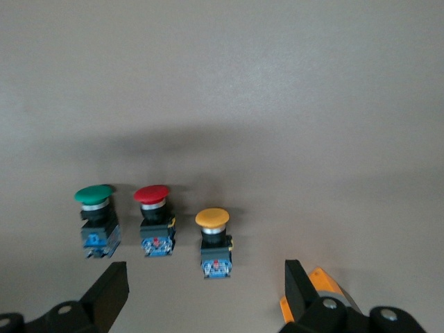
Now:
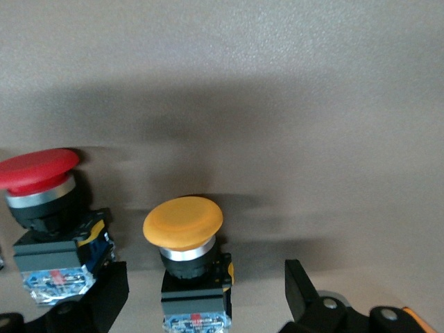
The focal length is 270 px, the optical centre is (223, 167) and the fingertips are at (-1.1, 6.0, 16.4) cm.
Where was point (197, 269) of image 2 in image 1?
[217, 239]
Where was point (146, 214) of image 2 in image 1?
[194, 215]
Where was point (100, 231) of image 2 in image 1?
[174, 222]
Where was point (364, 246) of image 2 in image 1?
[295, 233]
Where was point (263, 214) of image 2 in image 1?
[247, 217]
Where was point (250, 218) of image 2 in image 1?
[241, 218]
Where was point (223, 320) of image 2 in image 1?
[228, 264]
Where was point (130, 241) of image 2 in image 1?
[183, 229]
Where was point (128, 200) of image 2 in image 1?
[185, 210]
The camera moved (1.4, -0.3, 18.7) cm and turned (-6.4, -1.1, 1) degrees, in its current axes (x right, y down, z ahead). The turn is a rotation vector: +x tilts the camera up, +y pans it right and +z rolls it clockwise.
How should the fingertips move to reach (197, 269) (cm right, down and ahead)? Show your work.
In image 1: (217, 239)
Lens distortion: small
With the camera's turn undone = (217, 239) rotated by (6.4, 1.1, -1) degrees = (223, 208)
Parallax in y = 208 - 269 = -61 px
Pixels from centre = 208 - 167 = 41 px
Depth = (focal length * move down - pixels from centre * move ahead) / parallax = (270 * (-0.3) - 41 * 18.7) / (-61) = (-81 - 766.7) / (-61) = -847.7 / (-61) = 13.9 cm
Right of the camera = (x - centre x) * depth / focal length = (197 - 223) * 13.9 / 270 = -1.3 cm
Down from the camera = (y - centre y) * depth / focal length = (269 - 167) * 13.9 / 270 = 5.3 cm
From the fingertips = (right, down, depth) - fingertips = (-1.3, 5.3, 13.9) - (-1.1, 6.0, 16.4) = (-0.2, -0.7, -2.5) cm
Between the fingers? yes
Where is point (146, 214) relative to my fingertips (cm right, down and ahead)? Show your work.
In image 1: (194, 215)
Lens distortion: small
With the camera's turn undone = (194, 215) rotated by (6.4, 1.1, -1) degrees = (200, 185)
Parallax in x = 200 - 146 = 54 px
Pixels from centre = 200 - 223 = -23 px
Depth = (focal length * move right - pixels from centre * move ahead) / parallax = (270 * 1.4 - (-23) * 18.7) / 54 = (378 - (-430.1)) / 54 = 808.1 / 54 = 15.0 cm
Right of the camera = (x - centre x) * depth / focal length = (146 - 223) * 15.0 / 270 = -4.3 cm
Down from the camera = (y - centre y) * depth / focal length = (214 - 167) * 15.0 / 270 = 2.6 cm
From the fingertips = (right, down, depth) - fingertips = (-4.3, 2.6, 15.0) - (-1.1, 6.0, 16.4) = (-3.2, -3.4, -1.4) cm
Between the fingers? no
